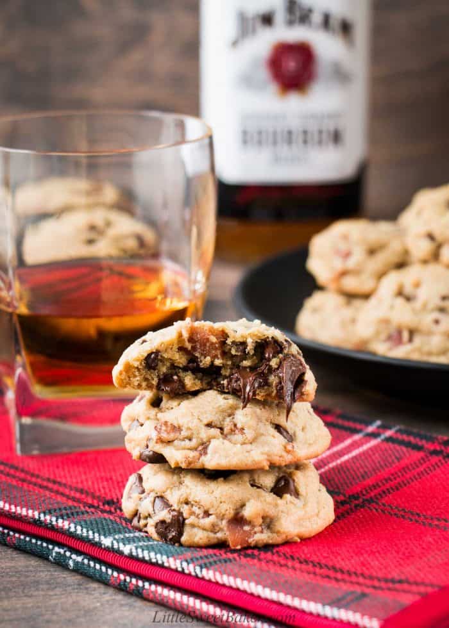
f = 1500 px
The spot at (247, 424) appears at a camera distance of 48.5 centimetres.
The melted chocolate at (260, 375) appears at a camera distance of 48.5 centimetres.
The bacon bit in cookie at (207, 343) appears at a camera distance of 48.3 centimetres.
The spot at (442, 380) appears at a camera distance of 58.4 centimetres.
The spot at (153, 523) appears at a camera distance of 48.9 centimetres.
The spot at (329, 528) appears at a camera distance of 49.5 centimetres.
